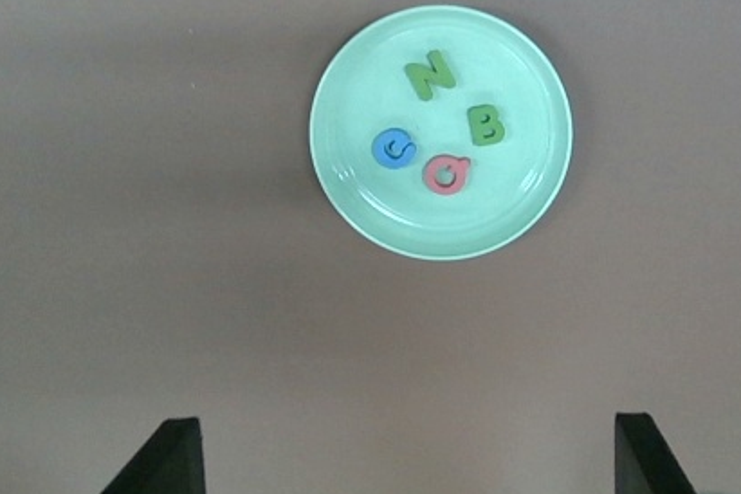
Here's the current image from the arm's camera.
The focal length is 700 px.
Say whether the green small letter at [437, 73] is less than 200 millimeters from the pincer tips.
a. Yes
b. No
b
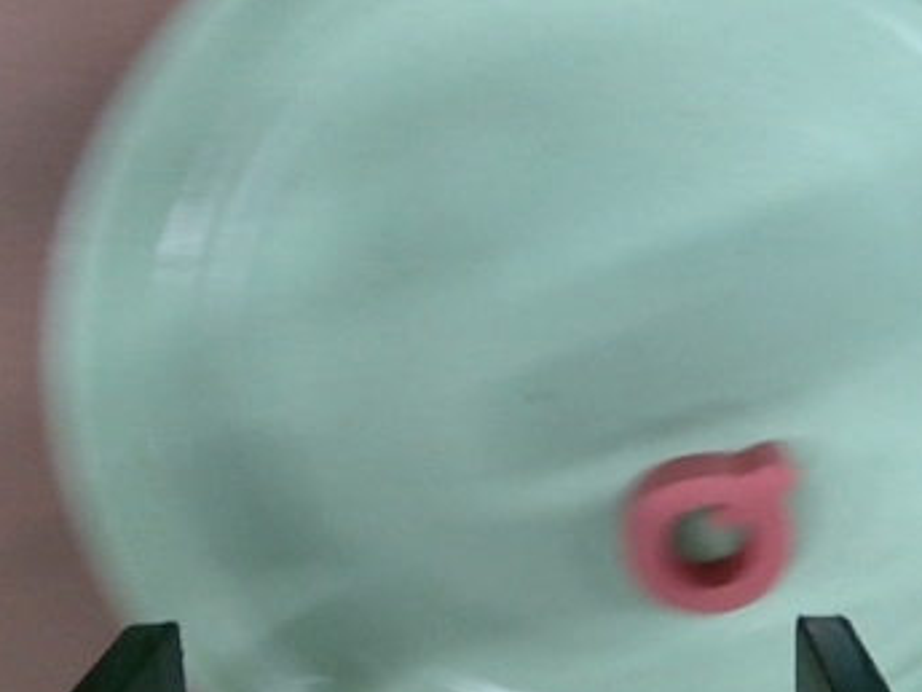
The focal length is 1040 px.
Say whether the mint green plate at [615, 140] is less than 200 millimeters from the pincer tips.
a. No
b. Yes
b
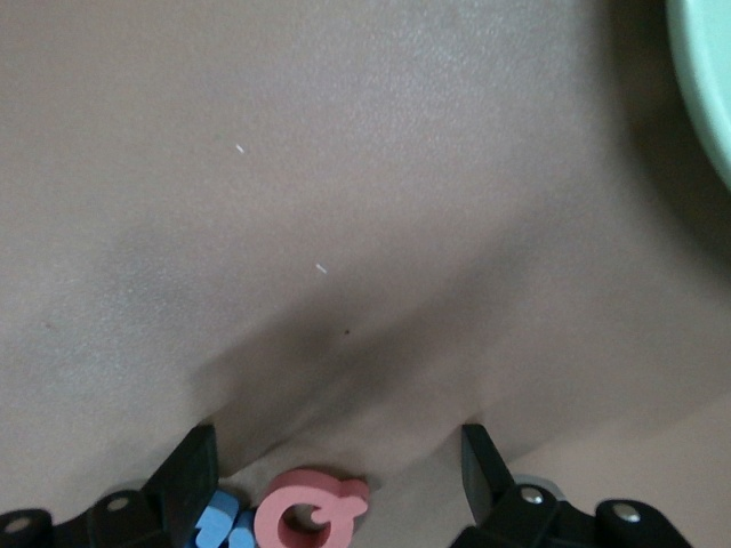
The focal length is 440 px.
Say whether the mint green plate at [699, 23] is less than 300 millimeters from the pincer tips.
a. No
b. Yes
b
